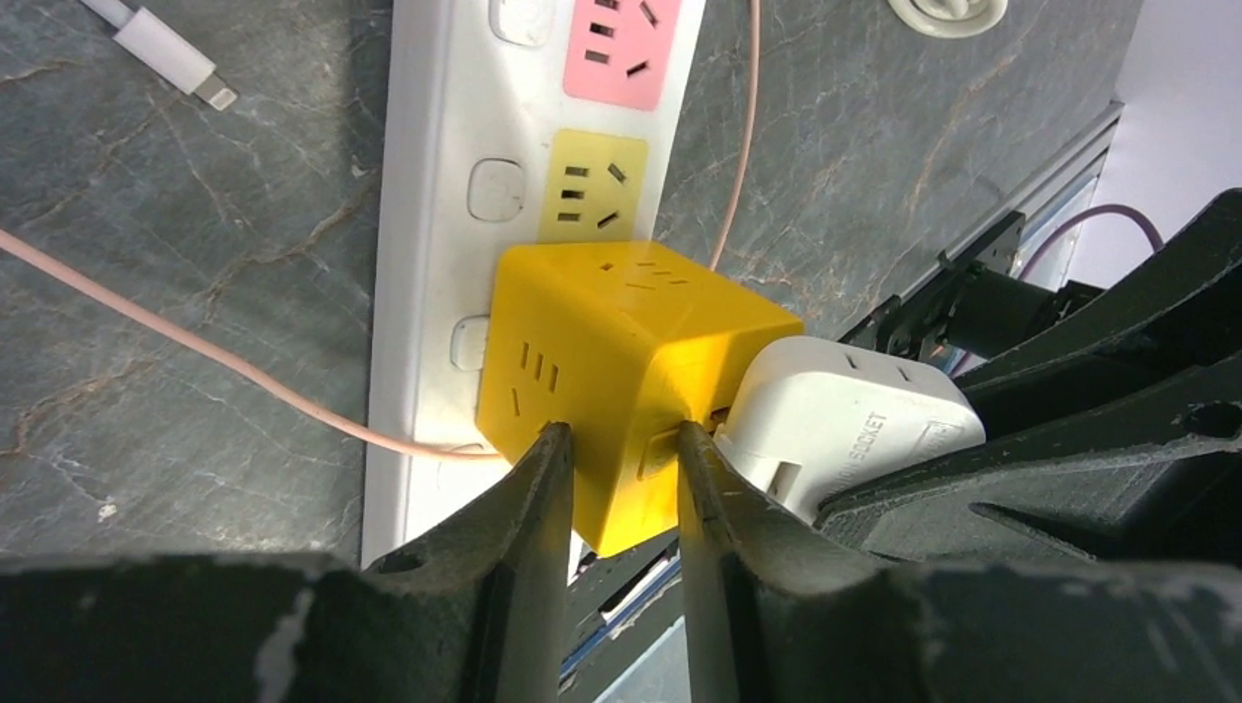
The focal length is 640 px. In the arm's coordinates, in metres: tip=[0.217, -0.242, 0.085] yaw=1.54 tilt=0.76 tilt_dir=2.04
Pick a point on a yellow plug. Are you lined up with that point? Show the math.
Yellow plug: pixel (627, 336)
Spot straight below the gripper: (622, 432)
Gap right in the image ≈ 0.001 m
Gap up in the image ≈ 0.026 m
Image right, in the arm's axes = (cos(yaw), sin(yaw)) = (cos(1.54), sin(1.54)) = (0.031, 1.000)
Image up, in the arm's axes = (-sin(yaw), cos(yaw)) = (-1.000, 0.031)
Move = gap right · image right + gap up · image up = 0.001 · (0.031, 1.000) + 0.026 · (-1.000, 0.031) = (-0.026, 0.002) m
Goal = tip + move = (0.217, -0.242) + (-0.026, 0.002) = (0.191, -0.240) m
Distance to move = √((-0.026)² + 0.002²) = 0.026 m
Lined up (within 0.02 m)? 0.026 ≥ 0.02, so no
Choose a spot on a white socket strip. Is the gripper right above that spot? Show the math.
White socket strip: pixel (481, 106)
Spot straight below the gripper: (622, 432)
Gap right in the image ≈ -0.002 m
Gap up in the image ≈ 0.067 m
Image right, in the arm's axes = (cos(yaw), sin(yaw)) = (cos(1.54), sin(1.54)) = (0.031, 1.000)
Image up, in the arm's axes = (-sin(yaw), cos(yaw)) = (-1.000, 0.031)
Move = gap right · image right + gap up · image up = -0.002 · (0.031, 1.000) + 0.067 · (-1.000, 0.031) = (-0.067, 0.000) m
Goal = tip + move = (0.217, -0.242) + (-0.067, 0.000) = (0.150, -0.242) m
Distance to move = √((-0.067)² + 0.000²) = 0.067 m
Lined up (within 0.02 m)? 0.067 ≥ 0.02, so no
